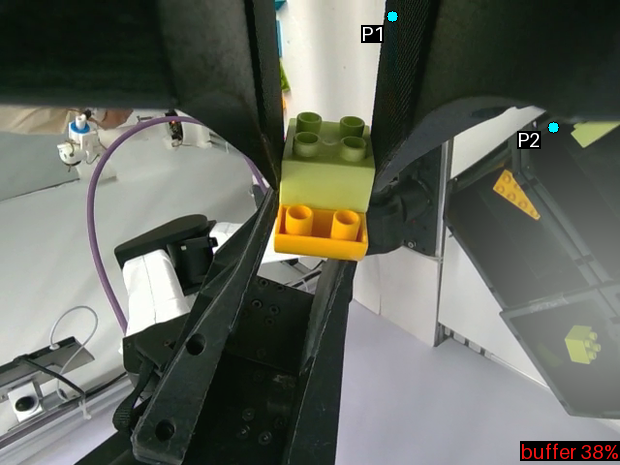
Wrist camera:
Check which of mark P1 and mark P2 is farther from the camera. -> mark P2
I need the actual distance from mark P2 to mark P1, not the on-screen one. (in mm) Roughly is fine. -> 358
